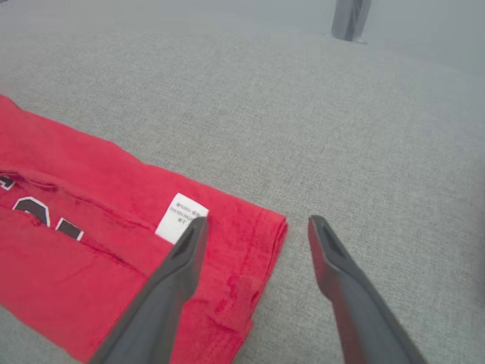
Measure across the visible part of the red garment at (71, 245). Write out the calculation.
True size: about 13.4 cm
Endpoints: (32, 327), (118, 148)
Apparent size = sqrt((118 - 32)^2 + (327 - 148)^2) = 199 px
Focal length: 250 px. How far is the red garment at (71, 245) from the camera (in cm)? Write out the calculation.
Depth = focal length * true size / apparent size = 250 * 13.4 / 199 = 16.8 cm
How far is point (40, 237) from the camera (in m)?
0.180
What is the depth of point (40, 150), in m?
0.202
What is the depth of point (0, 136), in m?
0.212
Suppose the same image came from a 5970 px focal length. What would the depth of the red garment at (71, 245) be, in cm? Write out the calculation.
Depth = focal length * true size / apparent size = 5970 * 13.4 / 199 = 402.0 cm
